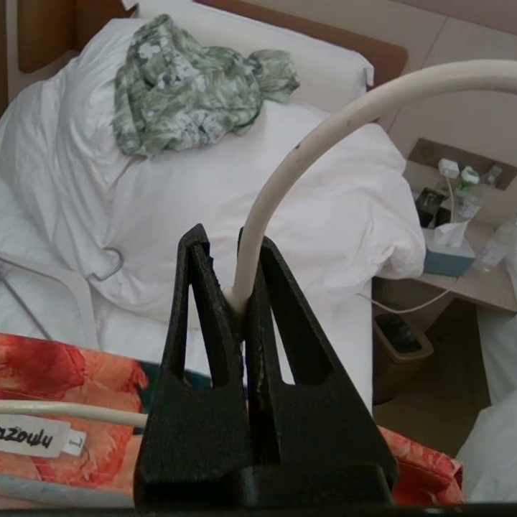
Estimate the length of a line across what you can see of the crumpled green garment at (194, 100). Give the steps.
Physical size ~ 31.3 cm
Edges: (115, 75), (256, 120)
Apparent size = sqrt((256 - 115)**2 + (120 - 75)**2) = 148 px
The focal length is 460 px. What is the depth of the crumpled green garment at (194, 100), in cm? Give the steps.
Distance from the camera = focal length * physical size / apparent size = 460 * 31.3 / 148 = 97.3 cm
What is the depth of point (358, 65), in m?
1.314
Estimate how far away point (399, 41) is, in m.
1.409
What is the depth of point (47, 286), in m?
1.046
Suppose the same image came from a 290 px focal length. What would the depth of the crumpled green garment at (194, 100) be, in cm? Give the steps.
Distance from the camera = focal length * physical size / apparent size = 290 * 31.3 / 148 = 61.3 cm
